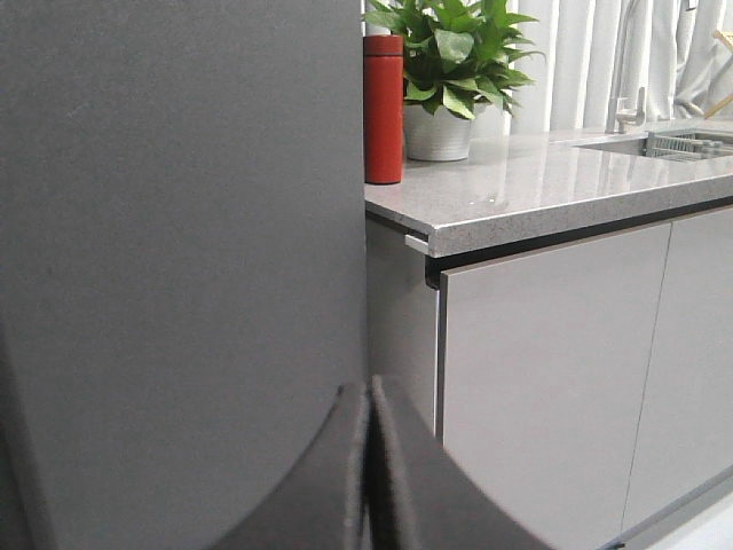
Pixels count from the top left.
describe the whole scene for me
A kitchen-style counter with a speckled grey top and pale cabinet doors runs off to the right, with a sink and faucet toward the back. A red cylindrical bottle and a leafy green plant in a white pot stand near its left end. A large plain grey panel fills the left side, and dark blurry gripper parts show at the bottom.

I'd like the distance from the camera to the red bottle near column 384, row 109. (in centimeters) Leave out the unit.
91.7

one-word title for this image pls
Kitchen

What's the camera's distance to the potted plant near column 441, row 69? (in centimeters) Leave out the unit.
108.8

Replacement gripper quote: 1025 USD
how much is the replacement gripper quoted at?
1025 USD

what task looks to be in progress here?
Unclear, nothing being handled

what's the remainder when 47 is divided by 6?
The remainder is 5.

